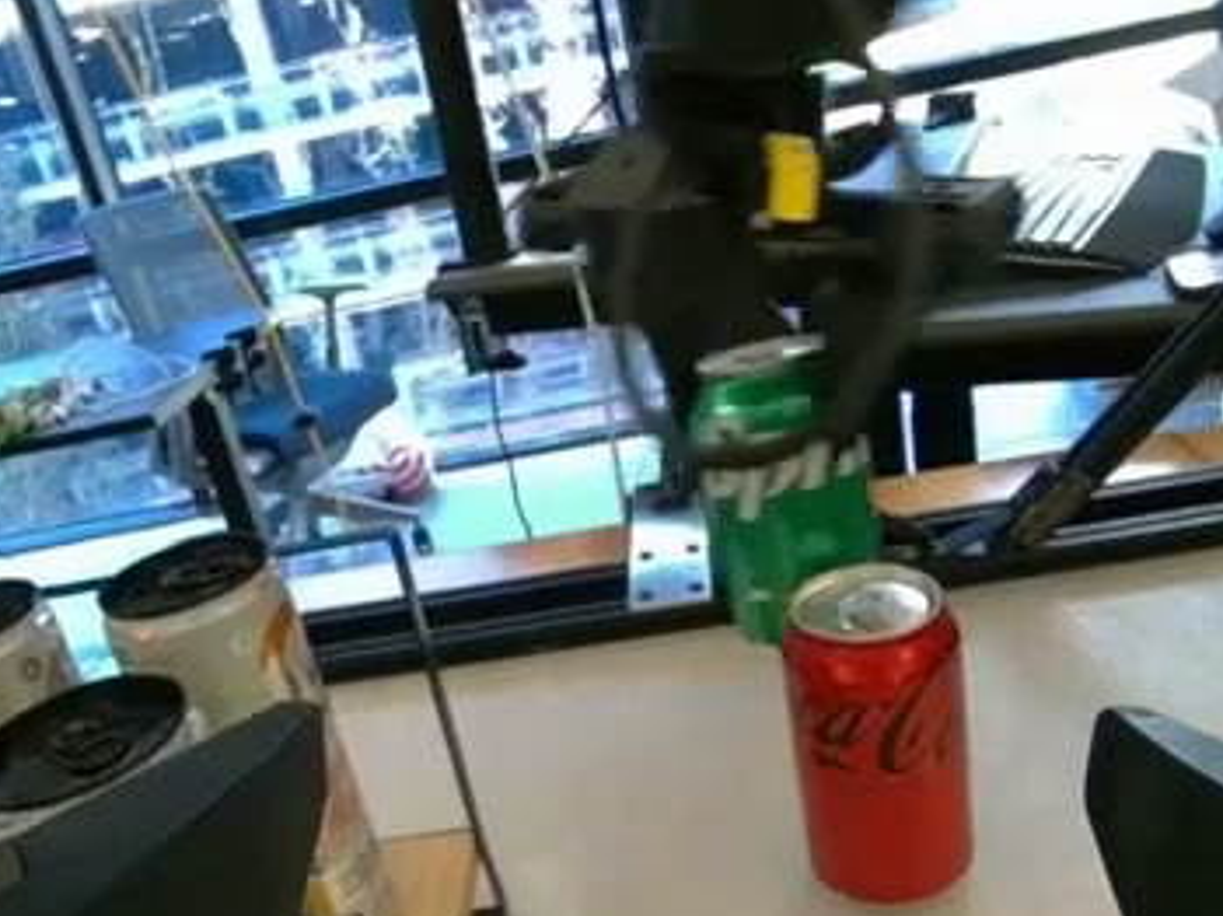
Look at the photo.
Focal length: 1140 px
Okay, and how long is the red can at column 875, row 634, in centimetres? Roughly is fine.

13

To pick up the red can at column 875, row 634, how wide is it across, in centimetres? Roughly is fine.

6

what depth is the red can at column 875, row 634 at
(Unit: centimetres) Roughly is fine.

39

Looking at this photo, what's the depth of the green can at column 787, row 508, in centimetres? Roughly is fine.

44

